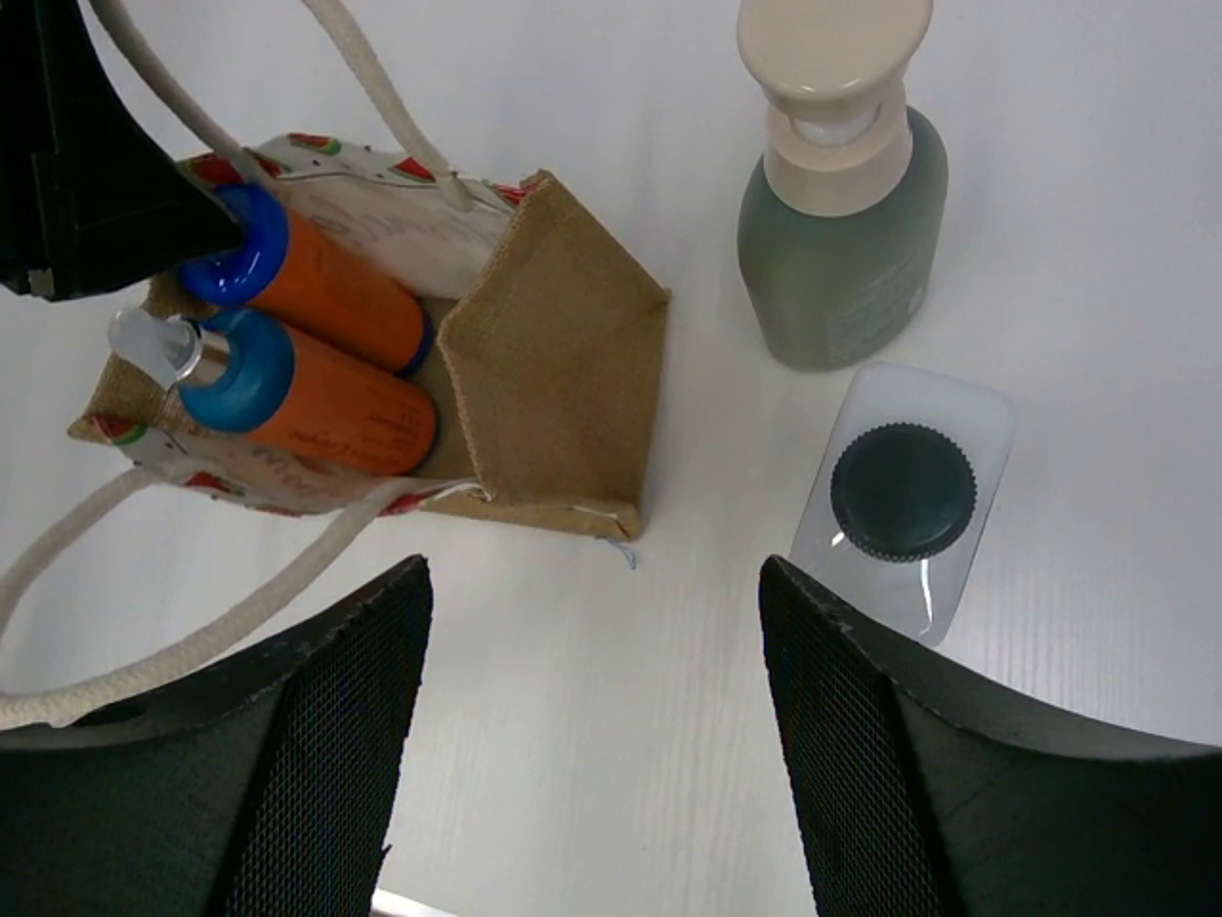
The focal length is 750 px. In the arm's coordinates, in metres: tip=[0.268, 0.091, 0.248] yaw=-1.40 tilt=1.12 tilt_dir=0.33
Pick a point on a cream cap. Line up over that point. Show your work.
Cream cap: pixel (841, 211)
Spot straight below the gripper: (747, 608)
Error right in the picture ≈ 0.055 m
Error up in the picture ≈ 0.122 m
Picture right, in the arm's axes = (cos(yaw), sin(yaw)) = (cos(-1.40), sin(-1.40)) = (0.170, -0.985)
Picture up, in the arm's axes = (-sin(yaw), cos(yaw)) = (0.985, 0.170)
Move = error right * picture right + error up * picture up = 0.055 * (0.170, -0.985) + 0.122 * (0.985, 0.170) = (0.130, -0.033) m
Goal = tip + move = (0.268, 0.091) + (0.130, -0.033) = (0.398, 0.058) m
Distance to move = sqrt(0.130^2 + (-0.033)^2) = 0.134 m
Already lined up (within 0.02 m)? 0.134 >= 0.02, so no
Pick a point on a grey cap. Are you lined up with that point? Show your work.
Grey cap: pixel (904, 501)
Spot straight below the gripper: (747, 608)
Error right in the picture ≈ 0.063 m
Error up in the picture ≈ 0.020 m
Picture right, in the arm's axes = (cos(yaw), sin(yaw)) = (cos(-1.40), sin(-1.40)) = (0.170, -0.985)
Picture up, in the arm's axes = (-sin(yaw), cos(yaw)) = (0.985, 0.170)
Move = error right * picture right + error up * picture up = 0.063 * (0.170, -0.985) + 0.020 * (0.985, 0.170) = (0.030, -0.059) m
Goal = tip + move = (0.268, 0.091) + (0.030, -0.059) = (0.298, 0.032) m
Distance to move = sqrt(0.030^2 + (-0.059)^2) = 0.066 m
Lined up (within 0.02 m)? 0.066 >= 0.02, so no
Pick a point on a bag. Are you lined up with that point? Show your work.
Bag: pixel (556, 362)
Spot straight below the gripper: (747, 608)
Error right in the picture ≈ -0.066 m
Error up in the picture ≈ 0.102 m
Picture right, in the arm's axes = (cos(yaw), sin(yaw)) = (cos(-1.40), sin(-1.40)) = (0.170, -0.985)
Picture up, in the arm's axes = (-sin(yaw), cos(yaw)) = (0.985, 0.170)
Move = error right * picture right + error up * picture up = -0.066 * (0.170, -0.985) + 0.102 * (0.985, 0.170) = (0.089, 0.082) m
Goal = tip + move = (0.268, 0.091) + (0.089, 0.082) = (0.357, 0.173) m
Distance to move = sqrt(0.089^2 + 0.082^2) = 0.121 m
Lined up (within 0.02 m)? 0.121 >= 0.02, so no
